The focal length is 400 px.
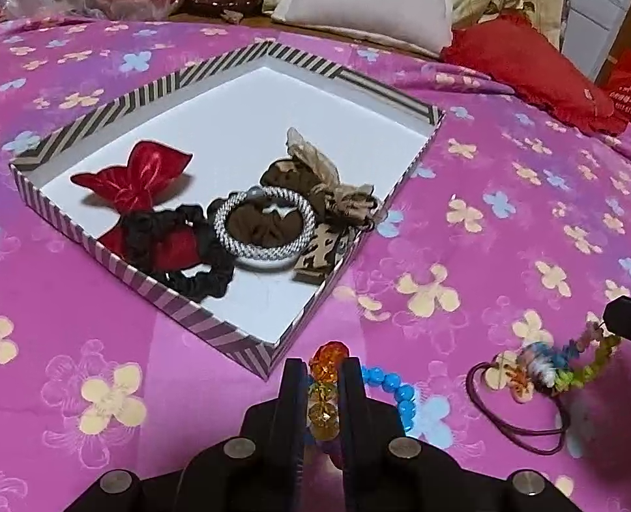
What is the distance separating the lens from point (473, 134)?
0.45m

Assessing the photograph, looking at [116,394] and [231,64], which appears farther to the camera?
[231,64]

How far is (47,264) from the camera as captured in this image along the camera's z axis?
21.1cm

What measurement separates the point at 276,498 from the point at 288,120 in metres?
0.35

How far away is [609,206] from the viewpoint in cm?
42.6

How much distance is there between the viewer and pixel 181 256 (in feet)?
0.72

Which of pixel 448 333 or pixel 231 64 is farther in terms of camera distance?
pixel 231 64

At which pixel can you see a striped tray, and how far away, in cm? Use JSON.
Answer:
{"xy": [220, 332], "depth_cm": 17.9}

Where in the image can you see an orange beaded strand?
(324,361)

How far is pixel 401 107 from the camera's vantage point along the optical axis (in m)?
0.40

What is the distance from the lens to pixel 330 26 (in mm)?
748

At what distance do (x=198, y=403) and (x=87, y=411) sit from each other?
5.7 centimetres

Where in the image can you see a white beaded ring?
[266, 227]

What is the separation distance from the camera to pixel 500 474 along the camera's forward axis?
0.578 feet

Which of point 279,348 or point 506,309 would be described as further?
point 506,309

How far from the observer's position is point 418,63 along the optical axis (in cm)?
55.4

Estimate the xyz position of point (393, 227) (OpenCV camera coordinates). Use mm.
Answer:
(58, -22, 295)

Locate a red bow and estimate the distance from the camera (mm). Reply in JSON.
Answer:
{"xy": [142, 175], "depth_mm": 248}

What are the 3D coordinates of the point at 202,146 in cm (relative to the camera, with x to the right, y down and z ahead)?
(-9.3, -9.0, 31.3)

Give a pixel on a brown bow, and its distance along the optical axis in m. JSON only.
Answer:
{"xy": [324, 182], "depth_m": 0.266}

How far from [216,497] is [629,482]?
0.28 metres

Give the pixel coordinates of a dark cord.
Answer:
(520, 417)

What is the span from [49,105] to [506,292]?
46.7 cm
